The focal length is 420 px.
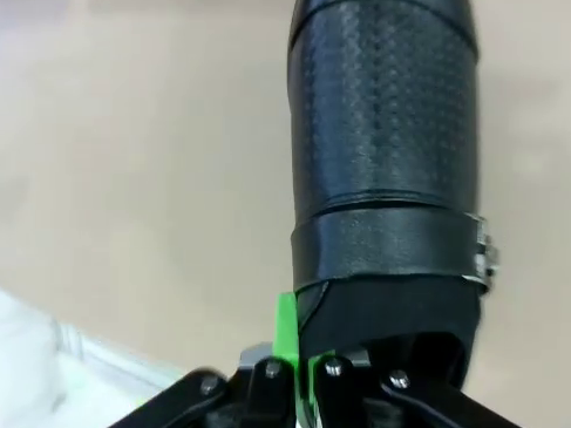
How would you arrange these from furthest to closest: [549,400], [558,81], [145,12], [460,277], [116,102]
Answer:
[116,102] → [145,12] → [549,400] → [558,81] → [460,277]

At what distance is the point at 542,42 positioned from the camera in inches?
8.32

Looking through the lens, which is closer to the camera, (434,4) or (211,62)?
(434,4)

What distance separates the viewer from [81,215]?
0.362 meters

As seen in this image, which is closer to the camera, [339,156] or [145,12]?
[339,156]

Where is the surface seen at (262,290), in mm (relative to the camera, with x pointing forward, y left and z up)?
(311, 17, -56)

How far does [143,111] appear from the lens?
316 millimetres

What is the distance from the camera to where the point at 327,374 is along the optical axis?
0.340 feet

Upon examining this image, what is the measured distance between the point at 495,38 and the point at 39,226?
1.420 feet

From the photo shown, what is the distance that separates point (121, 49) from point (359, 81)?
26.2 cm

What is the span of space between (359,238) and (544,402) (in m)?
0.255

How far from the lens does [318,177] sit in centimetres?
12.8

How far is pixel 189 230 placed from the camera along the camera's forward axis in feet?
1.058

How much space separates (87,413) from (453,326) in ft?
1.926

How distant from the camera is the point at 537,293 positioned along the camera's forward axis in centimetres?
24.3

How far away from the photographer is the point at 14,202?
0.399m

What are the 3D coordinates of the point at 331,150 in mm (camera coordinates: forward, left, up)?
(126, -14, 19)

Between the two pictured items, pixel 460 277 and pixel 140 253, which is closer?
pixel 460 277

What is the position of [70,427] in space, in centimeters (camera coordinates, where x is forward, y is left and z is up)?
(49.3, 30.1, -30.0)

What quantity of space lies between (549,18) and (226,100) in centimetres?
22.3

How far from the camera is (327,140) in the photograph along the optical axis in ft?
0.417

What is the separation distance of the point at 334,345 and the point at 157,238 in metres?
0.248

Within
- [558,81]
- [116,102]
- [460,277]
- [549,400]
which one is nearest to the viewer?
[460,277]
